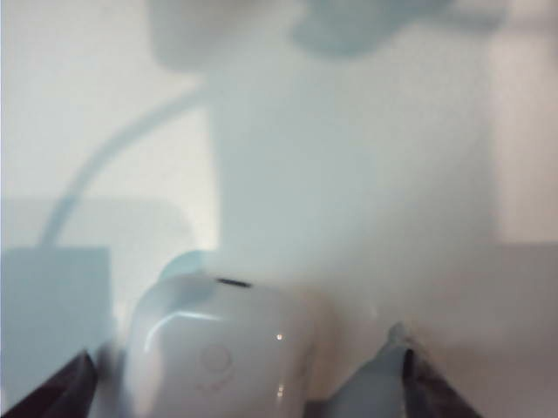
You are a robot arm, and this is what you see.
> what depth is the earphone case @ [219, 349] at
8.4 centimeters.
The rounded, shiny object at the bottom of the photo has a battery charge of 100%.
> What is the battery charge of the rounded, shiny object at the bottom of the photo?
Its battery charge is 100%.
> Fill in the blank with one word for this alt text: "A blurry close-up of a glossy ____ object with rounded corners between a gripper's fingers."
White
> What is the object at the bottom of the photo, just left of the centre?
It is a smooth, shiny item with rounded corners that looks like an earphone case.
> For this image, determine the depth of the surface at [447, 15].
8.4 centimeters.
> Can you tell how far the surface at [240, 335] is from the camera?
8.4 centimeters.
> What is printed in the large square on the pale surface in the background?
Nothing is printed there; the pale surface just has plain, blurry grey shadows on it.
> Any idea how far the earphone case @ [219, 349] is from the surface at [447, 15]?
8.6 centimeters.
